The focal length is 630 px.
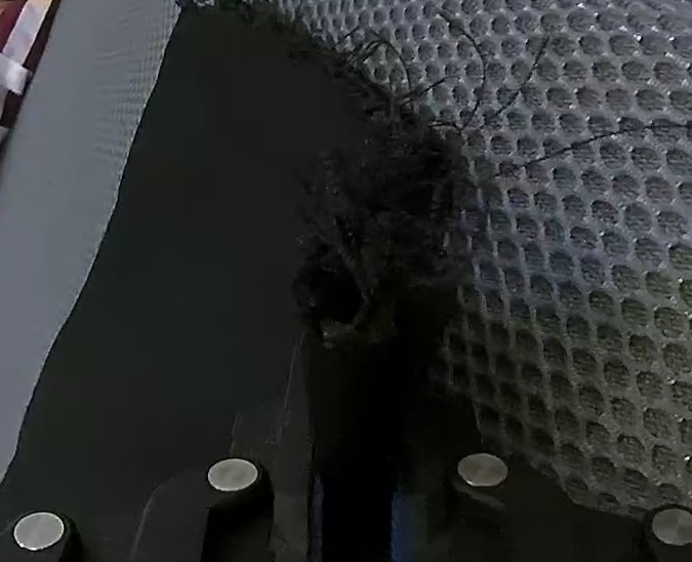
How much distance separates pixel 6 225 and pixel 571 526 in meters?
0.48

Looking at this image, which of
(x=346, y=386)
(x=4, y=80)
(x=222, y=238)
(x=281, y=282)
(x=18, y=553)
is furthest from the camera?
(x=4, y=80)

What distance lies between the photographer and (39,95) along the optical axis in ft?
1.47

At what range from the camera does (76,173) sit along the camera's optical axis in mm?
322

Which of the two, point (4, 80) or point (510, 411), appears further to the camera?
point (4, 80)

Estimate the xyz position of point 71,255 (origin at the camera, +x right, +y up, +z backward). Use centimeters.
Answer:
(-14.1, 1.0, -30.4)

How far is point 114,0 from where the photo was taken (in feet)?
1.12

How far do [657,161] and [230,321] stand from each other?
0.390 ft

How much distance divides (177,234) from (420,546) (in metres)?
0.14

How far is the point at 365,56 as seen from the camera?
0.497 ft

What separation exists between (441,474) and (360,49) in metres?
0.11

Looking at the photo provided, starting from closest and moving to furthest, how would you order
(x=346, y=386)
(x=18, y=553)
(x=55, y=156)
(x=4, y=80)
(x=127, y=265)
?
(x=18, y=553)
(x=346, y=386)
(x=127, y=265)
(x=55, y=156)
(x=4, y=80)

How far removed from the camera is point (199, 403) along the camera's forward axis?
0.18 metres

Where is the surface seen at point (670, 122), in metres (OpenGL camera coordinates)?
(0.054, 0.025, -0.092)

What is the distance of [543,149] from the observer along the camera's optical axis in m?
0.11

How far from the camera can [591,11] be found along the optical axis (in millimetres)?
104

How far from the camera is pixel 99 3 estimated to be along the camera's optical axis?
0.37 m

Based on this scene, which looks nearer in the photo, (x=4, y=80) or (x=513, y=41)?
(x=513, y=41)

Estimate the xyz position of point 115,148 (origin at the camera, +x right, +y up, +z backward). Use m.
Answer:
(-0.110, 0.061, -0.282)

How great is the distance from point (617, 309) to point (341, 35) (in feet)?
0.35

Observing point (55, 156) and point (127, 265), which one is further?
point (55, 156)

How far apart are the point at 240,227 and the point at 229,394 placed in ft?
0.15

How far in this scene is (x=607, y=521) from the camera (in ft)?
0.25
